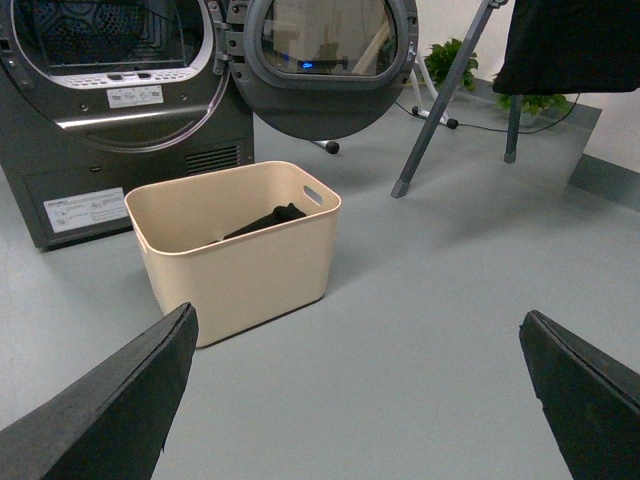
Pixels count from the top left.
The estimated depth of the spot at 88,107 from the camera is 90.3 centimeters.
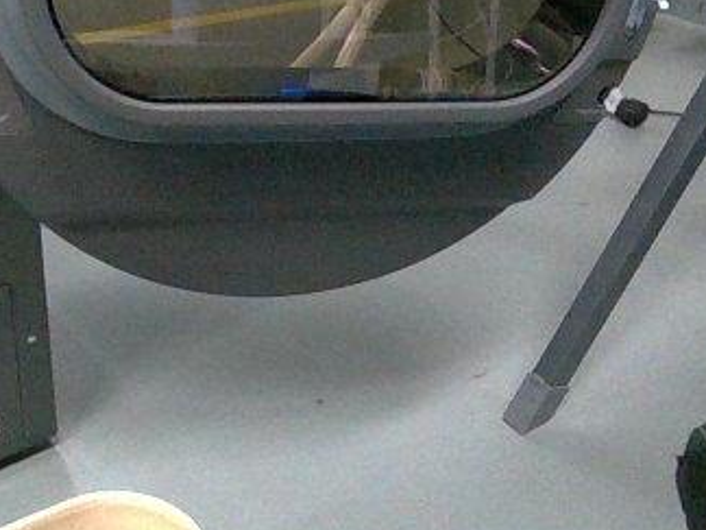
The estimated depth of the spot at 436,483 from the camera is 90.3 centimeters.
